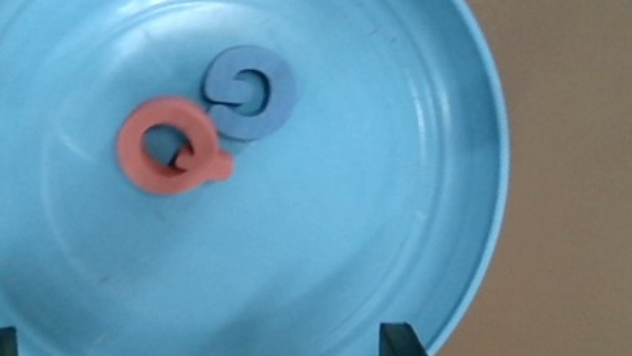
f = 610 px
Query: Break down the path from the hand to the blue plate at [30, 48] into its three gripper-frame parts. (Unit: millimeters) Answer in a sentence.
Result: 56 mm left, 76 mm up and 43 mm forward to get there.
